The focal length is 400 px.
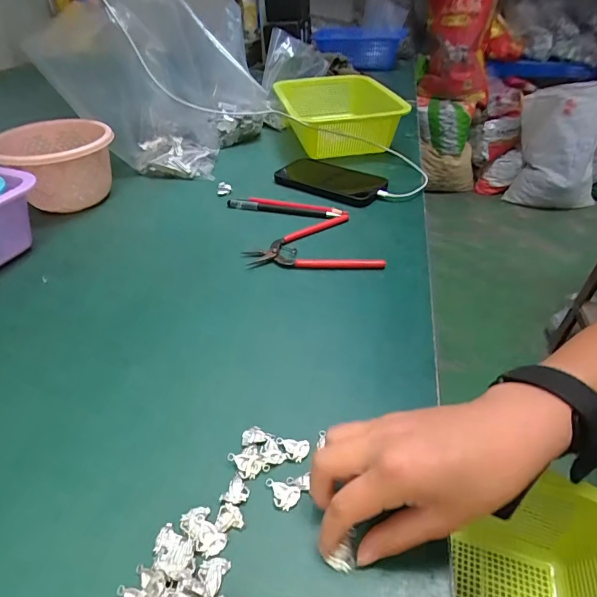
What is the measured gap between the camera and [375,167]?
651 mm

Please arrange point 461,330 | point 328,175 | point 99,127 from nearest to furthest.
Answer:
1. point 99,127
2. point 328,175
3. point 461,330

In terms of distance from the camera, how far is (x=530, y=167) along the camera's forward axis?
7.139ft

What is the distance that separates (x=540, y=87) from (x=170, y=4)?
2.470 meters

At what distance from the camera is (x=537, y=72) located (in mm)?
2199

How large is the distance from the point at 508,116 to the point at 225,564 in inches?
104.01

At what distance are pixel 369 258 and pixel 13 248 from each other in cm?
40.5

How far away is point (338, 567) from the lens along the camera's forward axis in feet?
0.730

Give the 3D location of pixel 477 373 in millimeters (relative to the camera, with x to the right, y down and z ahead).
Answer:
(524, 221, 1182)

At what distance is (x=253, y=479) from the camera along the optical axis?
0.856 ft

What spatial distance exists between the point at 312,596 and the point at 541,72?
2.805 m

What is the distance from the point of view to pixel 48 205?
0.541 m

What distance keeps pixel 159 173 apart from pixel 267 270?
1.028 ft

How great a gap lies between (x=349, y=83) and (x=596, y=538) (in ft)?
2.584

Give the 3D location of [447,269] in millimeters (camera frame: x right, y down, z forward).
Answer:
(631, -124, 1704)

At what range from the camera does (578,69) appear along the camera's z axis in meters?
2.206

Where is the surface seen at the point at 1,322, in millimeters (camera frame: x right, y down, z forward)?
(-282, 23, 383)

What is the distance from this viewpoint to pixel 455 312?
4.651 feet

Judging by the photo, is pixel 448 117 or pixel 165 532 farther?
pixel 448 117

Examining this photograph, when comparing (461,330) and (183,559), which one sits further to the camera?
(461,330)

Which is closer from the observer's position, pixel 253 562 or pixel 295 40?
pixel 253 562

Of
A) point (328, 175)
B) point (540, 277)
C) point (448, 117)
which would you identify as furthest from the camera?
point (448, 117)

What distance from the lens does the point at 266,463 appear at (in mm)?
266
